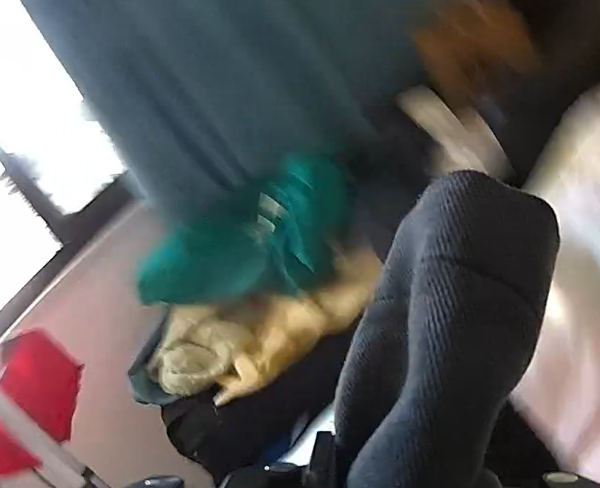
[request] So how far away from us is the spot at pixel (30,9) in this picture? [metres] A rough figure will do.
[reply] The distance from the camera to the spot at pixel (30,9) is 1.29 metres.
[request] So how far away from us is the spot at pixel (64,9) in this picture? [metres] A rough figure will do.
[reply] The distance from the camera to the spot at pixel (64,9) is 1.32 metres.
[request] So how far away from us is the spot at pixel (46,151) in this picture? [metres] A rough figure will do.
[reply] The distance from the camera to the spot at pixel (46,151) is 1.59 metres.
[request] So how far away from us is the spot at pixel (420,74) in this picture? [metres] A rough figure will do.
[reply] The distance from the camera to the spot at pixel (420,74) is 1.57 metres.
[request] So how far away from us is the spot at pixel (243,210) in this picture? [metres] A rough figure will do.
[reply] The distance from the camera to the spot at pixel (243,210) is 1.44 metres.
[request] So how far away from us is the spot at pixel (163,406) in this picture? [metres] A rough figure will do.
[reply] The distance from the camera to the spot at pixel (163,406) is 1.28 metres.
